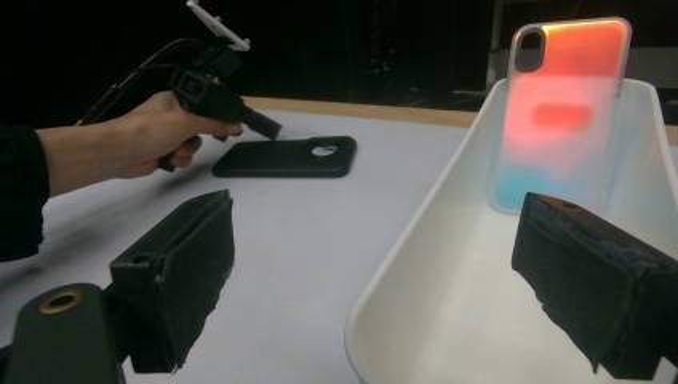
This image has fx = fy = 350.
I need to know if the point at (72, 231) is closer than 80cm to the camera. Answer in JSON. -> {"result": true}
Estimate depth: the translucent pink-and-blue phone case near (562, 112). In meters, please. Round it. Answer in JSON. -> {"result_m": 0.26}
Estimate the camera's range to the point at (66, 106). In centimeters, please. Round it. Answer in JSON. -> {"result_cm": 101}
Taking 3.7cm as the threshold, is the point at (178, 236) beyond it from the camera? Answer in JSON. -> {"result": true}
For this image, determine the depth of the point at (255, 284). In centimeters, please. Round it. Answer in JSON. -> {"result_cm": 26}
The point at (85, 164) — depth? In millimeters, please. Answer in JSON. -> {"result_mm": 304}
